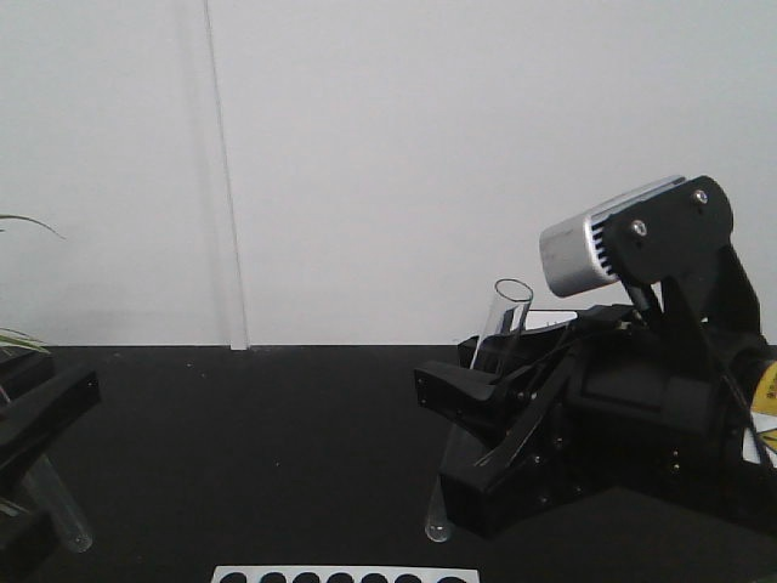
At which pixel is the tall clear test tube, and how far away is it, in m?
(517, 294), 0.967 m
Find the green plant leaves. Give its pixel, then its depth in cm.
(10, 339), 55.8 cm
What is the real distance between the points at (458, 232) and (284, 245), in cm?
27.2
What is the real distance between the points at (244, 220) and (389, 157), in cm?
24.0
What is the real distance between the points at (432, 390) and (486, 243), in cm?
66.6
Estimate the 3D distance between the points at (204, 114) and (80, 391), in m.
0.631
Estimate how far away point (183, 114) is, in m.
0.855
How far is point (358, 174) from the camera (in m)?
0.887
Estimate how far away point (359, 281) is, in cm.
96.2
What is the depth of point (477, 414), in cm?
27.0
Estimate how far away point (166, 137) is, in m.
0.872
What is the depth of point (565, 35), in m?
0.811
